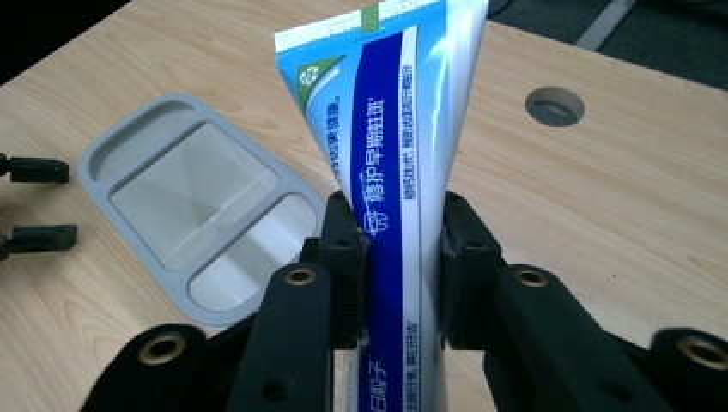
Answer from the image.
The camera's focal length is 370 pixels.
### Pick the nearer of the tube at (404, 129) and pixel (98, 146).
The nearer one is the tube at (404, 129).

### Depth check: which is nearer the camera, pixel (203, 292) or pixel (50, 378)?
Closer: pixel (203, 292)

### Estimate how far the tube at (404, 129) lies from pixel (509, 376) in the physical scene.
It's about 2.1 inches.

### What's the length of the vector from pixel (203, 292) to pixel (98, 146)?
Roughly 4.6 inches in a straight line.

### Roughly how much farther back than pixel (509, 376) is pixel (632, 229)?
By about 7.9 inches.

